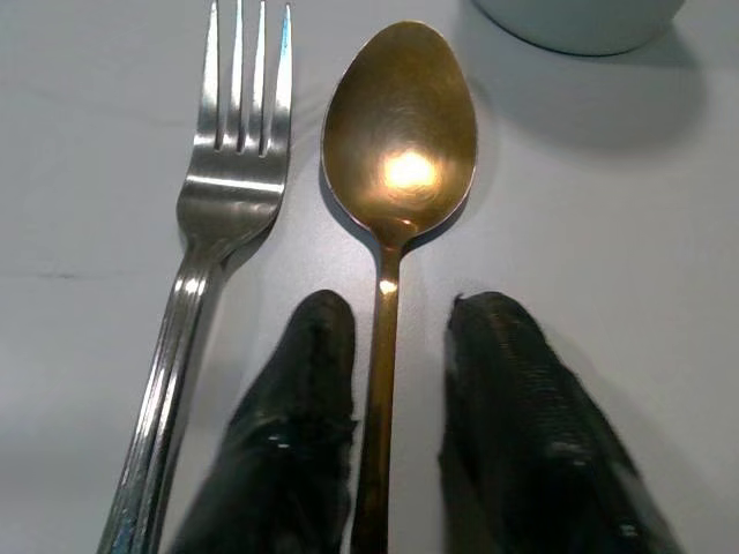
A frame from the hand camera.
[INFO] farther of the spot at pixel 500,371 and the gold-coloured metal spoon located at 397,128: the gold-coloured metal spoon located at 397,128
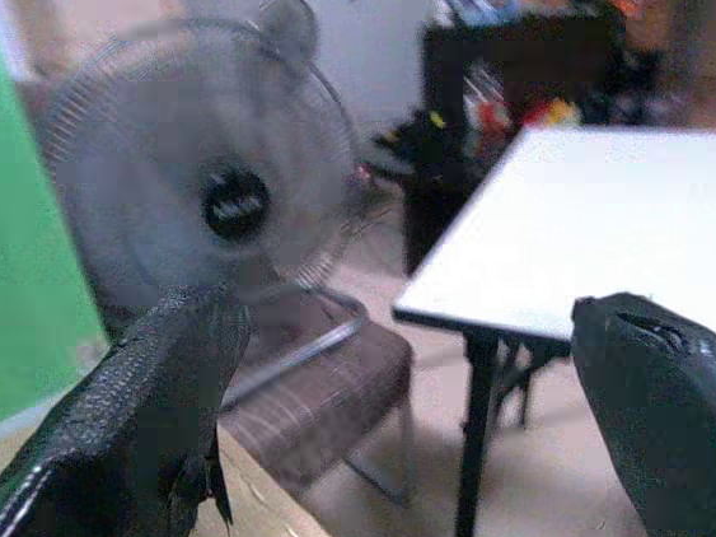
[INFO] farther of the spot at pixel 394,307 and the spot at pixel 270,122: the spot at pixel 270,122
